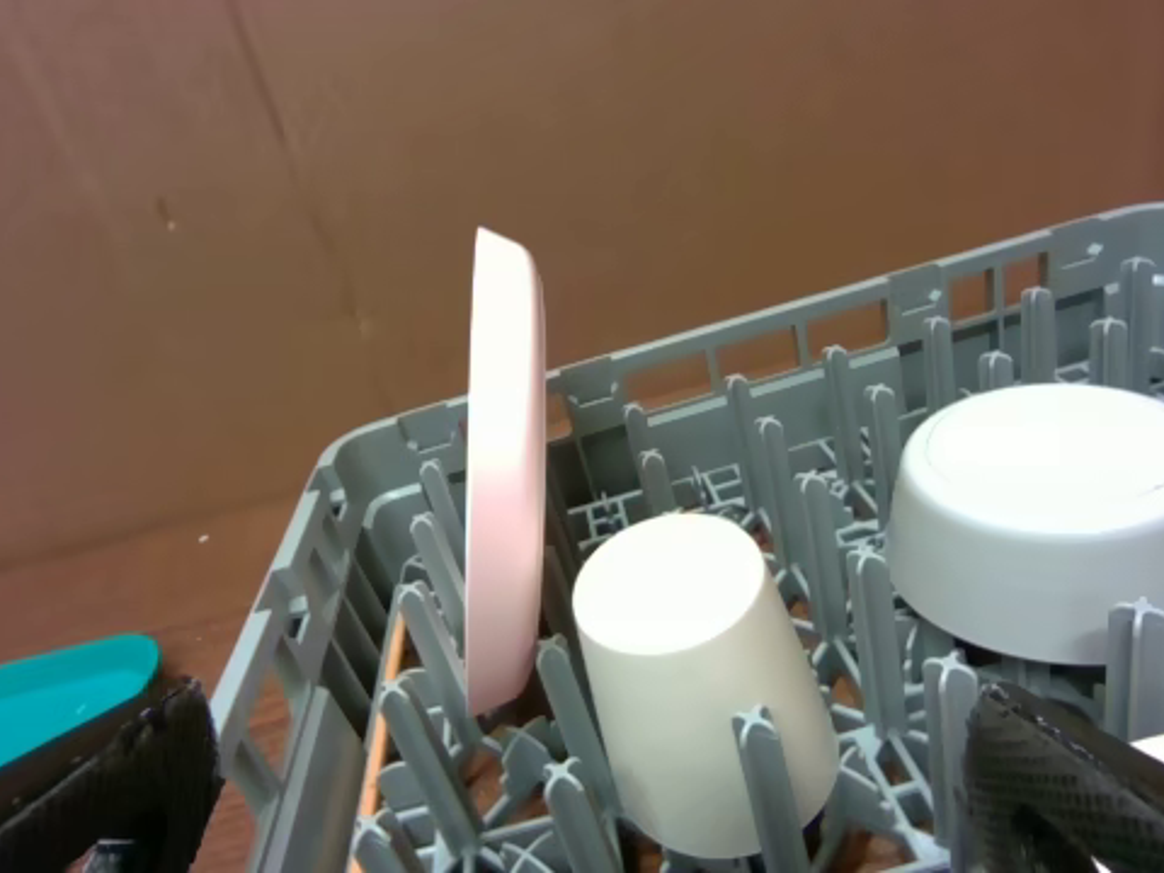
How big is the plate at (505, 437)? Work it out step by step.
True span ≈ 14.8 cm
Edges: (503, 702), (508, 241)
Span in pixels = √((508 − 503)² + (702 − 241)²) = 461 px
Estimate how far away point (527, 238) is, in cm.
57.1
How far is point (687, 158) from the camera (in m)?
0.552
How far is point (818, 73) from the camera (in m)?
0.532
